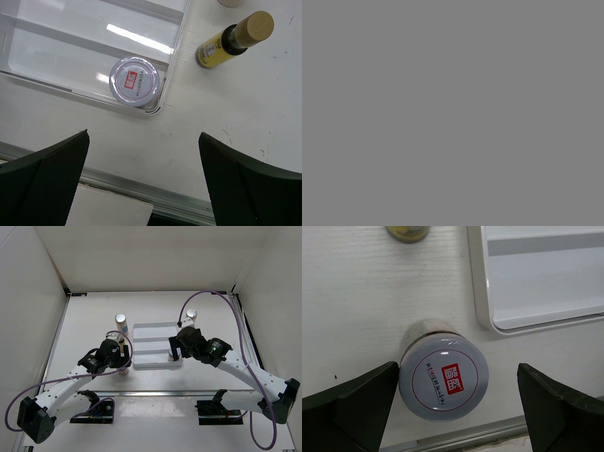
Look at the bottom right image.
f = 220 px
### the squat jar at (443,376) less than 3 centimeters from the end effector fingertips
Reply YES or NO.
YES

